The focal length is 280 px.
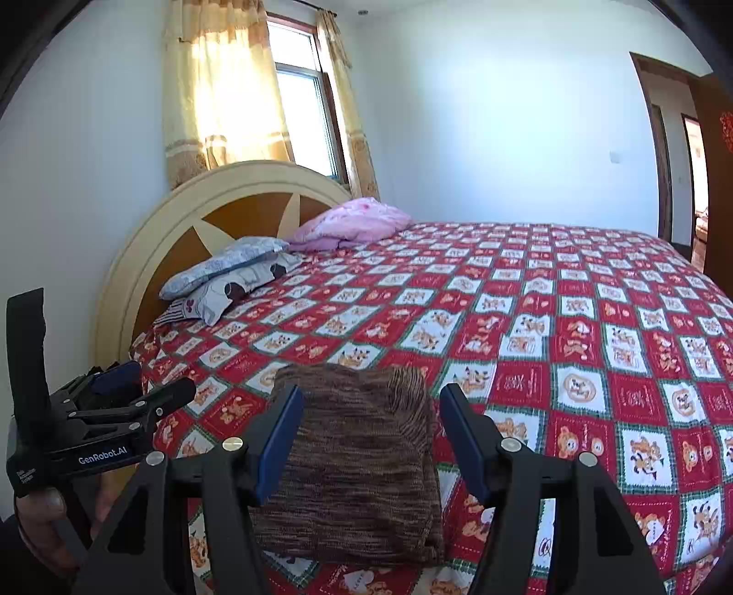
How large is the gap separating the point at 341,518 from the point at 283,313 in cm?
56.8

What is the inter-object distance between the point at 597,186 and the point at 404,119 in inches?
61.18

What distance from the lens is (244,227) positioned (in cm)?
123.0

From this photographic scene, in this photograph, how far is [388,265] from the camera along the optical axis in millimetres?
936

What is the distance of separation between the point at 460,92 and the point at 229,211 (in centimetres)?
181.3

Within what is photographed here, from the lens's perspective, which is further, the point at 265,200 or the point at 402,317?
the point at 265,200

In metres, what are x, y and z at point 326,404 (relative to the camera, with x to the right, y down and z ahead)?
(-0.048, 0.100, 0.296)

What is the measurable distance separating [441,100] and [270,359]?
2145mm

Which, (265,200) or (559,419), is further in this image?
(265,200)

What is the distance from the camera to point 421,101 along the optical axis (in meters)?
1.666

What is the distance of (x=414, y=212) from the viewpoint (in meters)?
2.055

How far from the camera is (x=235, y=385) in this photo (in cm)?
43.5

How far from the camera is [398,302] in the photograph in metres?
0.649

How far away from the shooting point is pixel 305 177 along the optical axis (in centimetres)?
149.7

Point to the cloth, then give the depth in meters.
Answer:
(358, 461), 0.235 meters

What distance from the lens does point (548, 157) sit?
58.63 inches

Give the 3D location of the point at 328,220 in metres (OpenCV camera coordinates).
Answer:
(-0.209, -0.470, 1.350)

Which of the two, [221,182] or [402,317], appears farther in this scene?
[221,182]
